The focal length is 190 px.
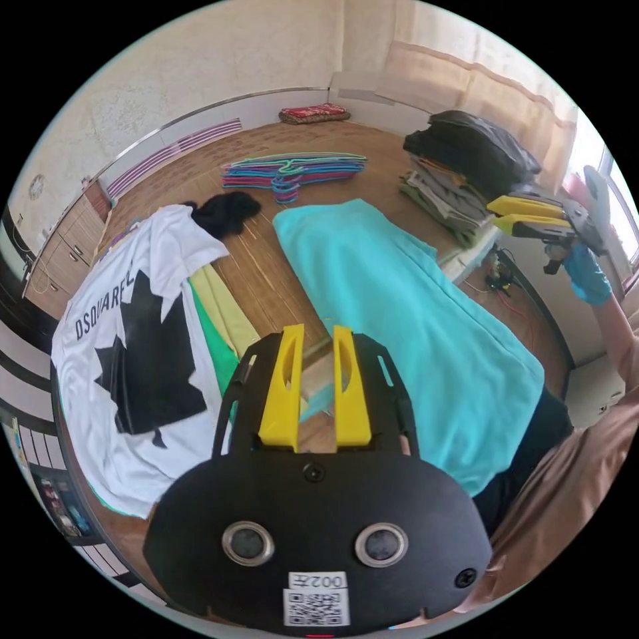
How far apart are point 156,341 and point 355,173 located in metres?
0.703

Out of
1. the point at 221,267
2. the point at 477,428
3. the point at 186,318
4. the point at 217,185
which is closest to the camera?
the point at 477,428

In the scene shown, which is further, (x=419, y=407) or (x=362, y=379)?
(x=419, y=407)

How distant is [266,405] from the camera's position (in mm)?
71

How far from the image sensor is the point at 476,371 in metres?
0.218

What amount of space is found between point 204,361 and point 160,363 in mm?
76

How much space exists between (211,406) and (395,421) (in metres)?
0.215

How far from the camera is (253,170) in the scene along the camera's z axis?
1.450 feet

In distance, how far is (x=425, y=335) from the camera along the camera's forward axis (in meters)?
0.260

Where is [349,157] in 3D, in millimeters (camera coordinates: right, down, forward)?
(79, -526, 444)

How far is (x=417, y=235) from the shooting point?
40.8cm

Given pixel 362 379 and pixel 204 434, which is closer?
pixel 362 379

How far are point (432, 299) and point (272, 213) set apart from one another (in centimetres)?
42.4

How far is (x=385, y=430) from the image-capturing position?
0.062 meters

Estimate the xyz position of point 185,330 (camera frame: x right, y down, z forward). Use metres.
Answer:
(-0.202, 0.006, 0.231)

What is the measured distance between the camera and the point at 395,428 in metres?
0.062

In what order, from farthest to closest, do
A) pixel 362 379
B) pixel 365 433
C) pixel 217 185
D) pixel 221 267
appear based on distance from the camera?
pixel 217 185
pixel 221 267
pixel 362 379
pixel 365 433

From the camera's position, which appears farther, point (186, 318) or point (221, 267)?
point (221, 267)

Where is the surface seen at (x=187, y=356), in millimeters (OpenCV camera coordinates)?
(-186, 41, 216)

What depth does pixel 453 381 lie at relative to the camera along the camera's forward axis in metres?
0.214

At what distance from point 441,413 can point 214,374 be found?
0.289m

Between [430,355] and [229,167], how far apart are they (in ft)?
2.478

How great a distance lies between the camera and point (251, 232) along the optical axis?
39.5 cm
